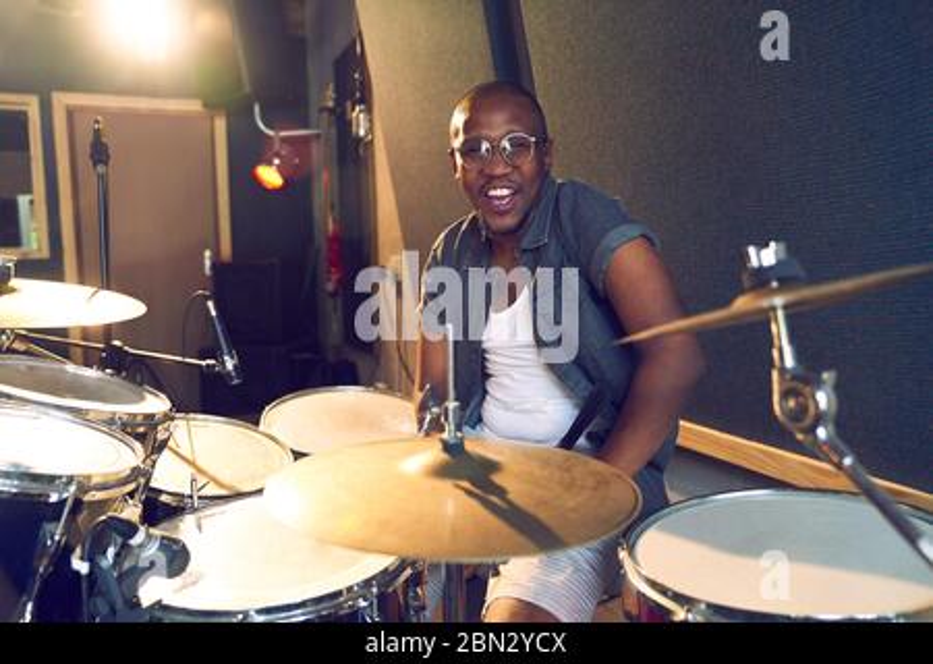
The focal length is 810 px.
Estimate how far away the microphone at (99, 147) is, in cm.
240.4
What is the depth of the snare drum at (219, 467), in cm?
195.2
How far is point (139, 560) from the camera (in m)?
1.060
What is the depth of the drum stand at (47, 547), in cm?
113.4
